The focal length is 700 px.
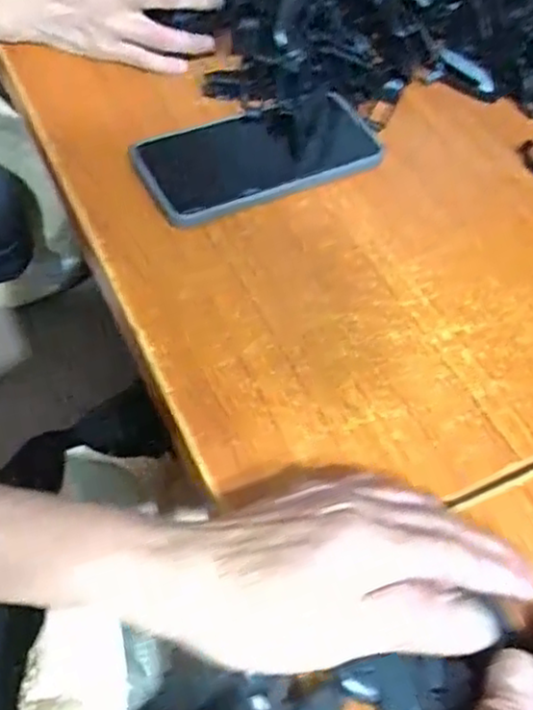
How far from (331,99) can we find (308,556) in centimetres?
35.9

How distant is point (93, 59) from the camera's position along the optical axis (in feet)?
1.686

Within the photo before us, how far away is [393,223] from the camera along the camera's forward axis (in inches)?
18.57

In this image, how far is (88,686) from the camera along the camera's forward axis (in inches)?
12.86

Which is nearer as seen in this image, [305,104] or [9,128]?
[305,104]

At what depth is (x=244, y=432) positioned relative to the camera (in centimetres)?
36.8

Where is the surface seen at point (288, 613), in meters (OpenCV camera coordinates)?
(0.008, 0.098, 0.274)

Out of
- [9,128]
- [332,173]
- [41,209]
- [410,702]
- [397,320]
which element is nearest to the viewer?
[410,702]

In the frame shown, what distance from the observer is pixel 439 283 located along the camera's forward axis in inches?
17.74

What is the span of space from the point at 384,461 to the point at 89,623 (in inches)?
6.59

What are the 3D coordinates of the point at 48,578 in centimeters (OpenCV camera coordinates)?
(-8.9, 9.2, 28.6)

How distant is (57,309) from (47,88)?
57.8cm

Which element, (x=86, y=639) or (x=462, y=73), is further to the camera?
(x=462, y=73)

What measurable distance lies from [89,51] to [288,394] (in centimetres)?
31.6

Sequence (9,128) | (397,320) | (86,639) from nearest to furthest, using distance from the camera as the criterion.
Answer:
1. (86,639)
2. (397,320)
3. (9,128)

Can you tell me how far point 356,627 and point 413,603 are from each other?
23 mm

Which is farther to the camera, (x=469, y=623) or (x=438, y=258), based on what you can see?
(x=438, y=258)

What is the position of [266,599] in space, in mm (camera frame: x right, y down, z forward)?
(0, 93, 275)

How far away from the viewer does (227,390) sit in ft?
1.244

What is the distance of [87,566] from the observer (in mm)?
283

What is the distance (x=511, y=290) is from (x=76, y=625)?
31.9 cm

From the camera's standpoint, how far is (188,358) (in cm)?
39.3

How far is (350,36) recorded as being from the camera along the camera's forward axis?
1.732ft
